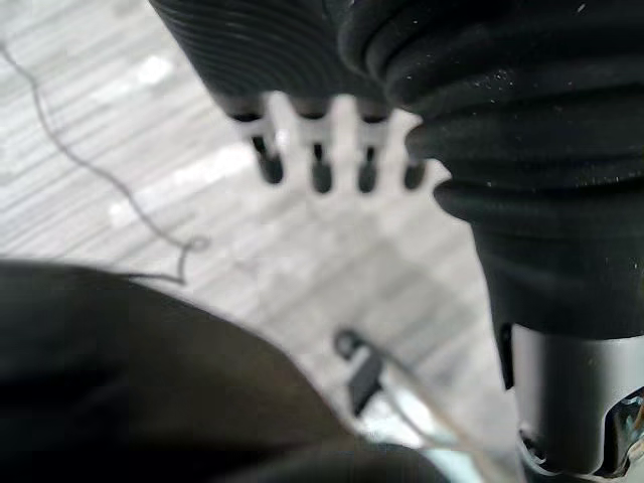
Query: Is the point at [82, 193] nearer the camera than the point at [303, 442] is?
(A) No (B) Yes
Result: (A) No
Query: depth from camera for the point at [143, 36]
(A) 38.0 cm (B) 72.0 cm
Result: (B) 72.0 cm
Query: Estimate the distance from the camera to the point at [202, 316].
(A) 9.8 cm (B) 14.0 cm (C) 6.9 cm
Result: (B) 14.0 cm
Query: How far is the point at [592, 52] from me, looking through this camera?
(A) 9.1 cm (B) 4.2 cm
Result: (B) 4.2 cm
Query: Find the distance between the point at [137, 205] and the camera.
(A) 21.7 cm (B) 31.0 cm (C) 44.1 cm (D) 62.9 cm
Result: (D) 62.9 cm
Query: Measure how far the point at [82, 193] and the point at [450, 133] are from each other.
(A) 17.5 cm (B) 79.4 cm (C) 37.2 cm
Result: (B) 79.4 cm
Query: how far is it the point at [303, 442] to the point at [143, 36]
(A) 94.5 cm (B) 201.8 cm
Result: (A) 94.5 cm
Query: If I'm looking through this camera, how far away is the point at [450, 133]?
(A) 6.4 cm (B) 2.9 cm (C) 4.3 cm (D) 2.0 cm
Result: (A) 6.4 cm
